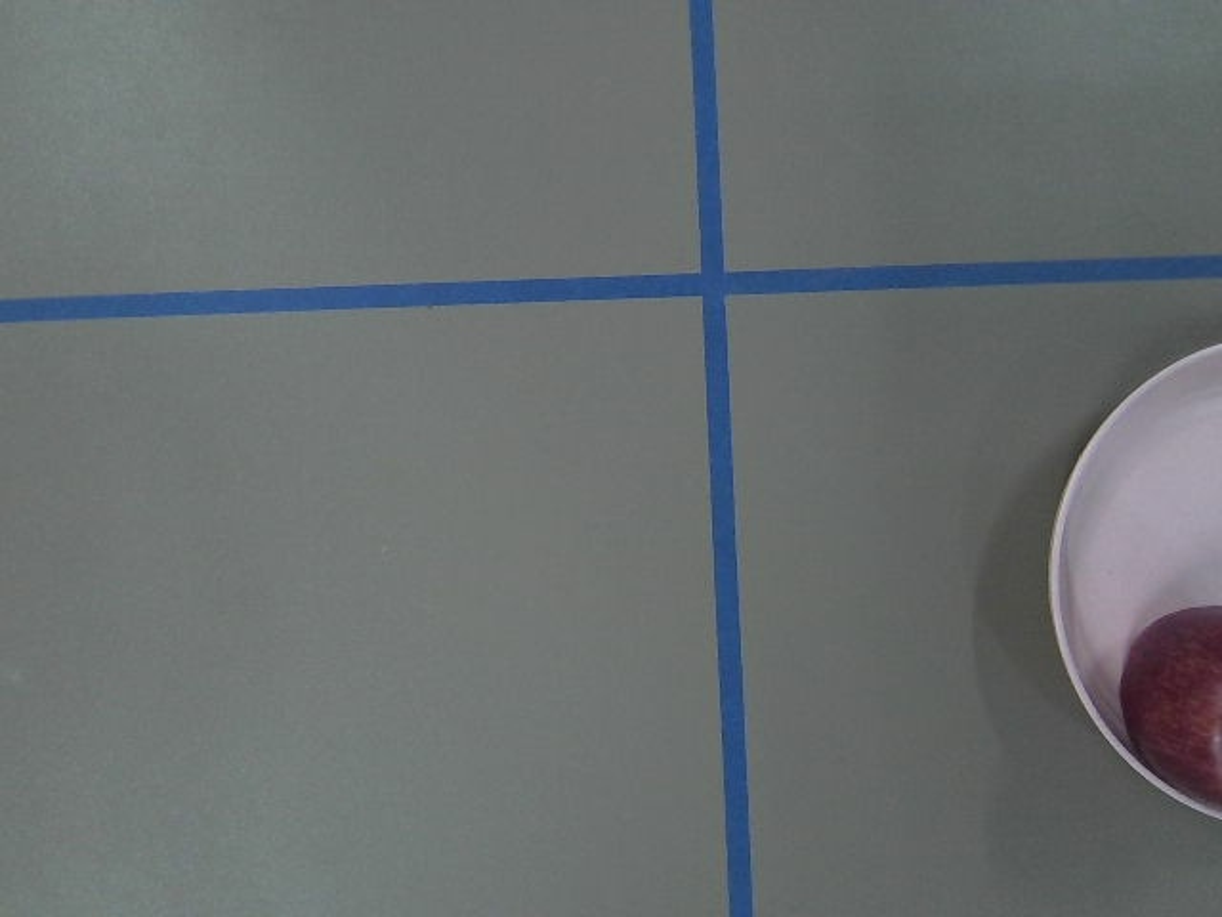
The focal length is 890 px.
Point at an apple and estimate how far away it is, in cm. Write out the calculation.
Position in the image: (1184, 698)
Edge pixels: (1170, 614), (1170, 784)
Size in the image = 784 - 614 = 170 px
Real size ≈ 6.5 cm
Depth = focal length · real size / size in the image = 890 · 6.5 / 170 = 34.0 cm
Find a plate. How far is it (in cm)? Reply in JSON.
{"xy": [1127, 518], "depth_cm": 37.6}
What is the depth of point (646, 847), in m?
0.38
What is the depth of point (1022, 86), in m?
0.39
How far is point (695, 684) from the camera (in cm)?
37.9
